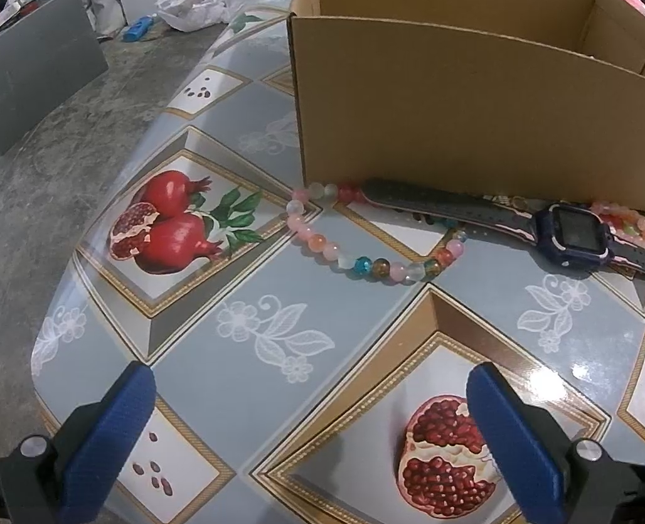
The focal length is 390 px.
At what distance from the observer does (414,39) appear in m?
0.136

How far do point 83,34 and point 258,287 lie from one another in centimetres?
137.6

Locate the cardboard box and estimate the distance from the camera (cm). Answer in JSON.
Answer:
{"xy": [489, 110], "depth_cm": 16.3}

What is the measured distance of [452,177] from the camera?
20.7 cm

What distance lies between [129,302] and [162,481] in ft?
0.312

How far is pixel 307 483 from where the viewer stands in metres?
0.147

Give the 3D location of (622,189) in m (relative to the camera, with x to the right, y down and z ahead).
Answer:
(0.198, -0.047, 0.194)

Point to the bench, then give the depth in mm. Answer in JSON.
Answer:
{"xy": [244, 336], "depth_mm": 178}

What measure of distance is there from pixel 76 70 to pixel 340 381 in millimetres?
1441

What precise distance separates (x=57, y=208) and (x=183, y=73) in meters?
0.590

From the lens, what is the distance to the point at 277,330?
0.589 feet

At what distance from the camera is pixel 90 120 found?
38.99 inches

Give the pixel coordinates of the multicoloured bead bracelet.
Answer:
(373, 251)

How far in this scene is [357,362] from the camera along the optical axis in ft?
0.562

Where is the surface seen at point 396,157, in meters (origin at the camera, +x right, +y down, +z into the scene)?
(0.039, -0.055, 0.197)

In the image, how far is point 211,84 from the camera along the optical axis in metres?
0.287

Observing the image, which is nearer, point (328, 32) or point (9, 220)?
point (328, 32)

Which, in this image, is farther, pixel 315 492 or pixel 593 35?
pixel 593 35

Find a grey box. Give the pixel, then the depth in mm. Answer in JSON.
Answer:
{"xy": [24, 72], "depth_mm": 863}

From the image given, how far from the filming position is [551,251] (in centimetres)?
18.7

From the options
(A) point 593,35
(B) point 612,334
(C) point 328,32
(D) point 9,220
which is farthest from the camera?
(D) point 9,220
